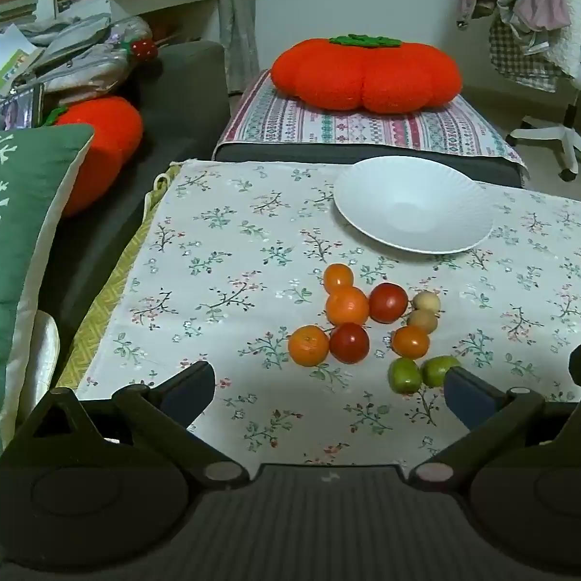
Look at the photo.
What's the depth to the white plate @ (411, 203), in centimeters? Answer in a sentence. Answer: The white plate @ (411, 203) sits 50.1 cm from the camera.
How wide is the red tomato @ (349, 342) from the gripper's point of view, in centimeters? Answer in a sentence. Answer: The width across the red tomato @ (349, 342) works out to 3.6 cm.
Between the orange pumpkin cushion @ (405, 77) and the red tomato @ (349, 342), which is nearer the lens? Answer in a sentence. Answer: Of the red tomato @ (349, 342) and the orange pumpkin cushion @ (405, 77), the one in front from the camera's view is the red tomato.
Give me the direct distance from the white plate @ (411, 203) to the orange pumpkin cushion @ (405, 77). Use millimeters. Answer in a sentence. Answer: The estimated distance from the orange pumpkin cushion @ (405, 77) to the white plate @ (411, 203) is 227 mm.
